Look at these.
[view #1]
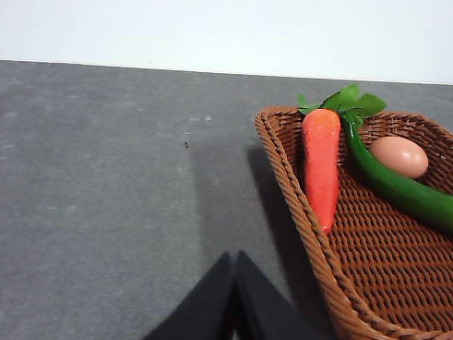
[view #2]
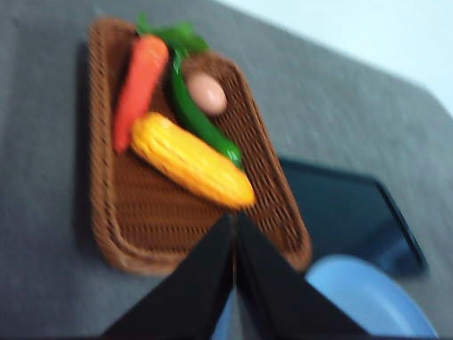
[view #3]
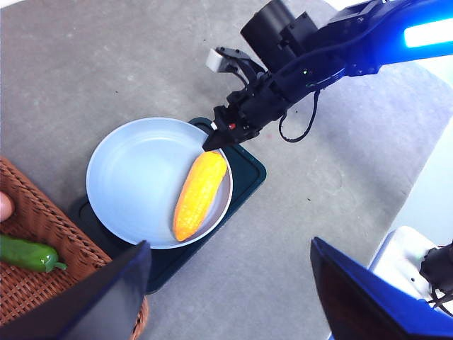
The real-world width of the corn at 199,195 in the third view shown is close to 4.8 cm.
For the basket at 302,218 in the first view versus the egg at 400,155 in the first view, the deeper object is the egg.
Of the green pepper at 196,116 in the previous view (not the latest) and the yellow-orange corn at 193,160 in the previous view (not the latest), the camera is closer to the yellow-orange corn.
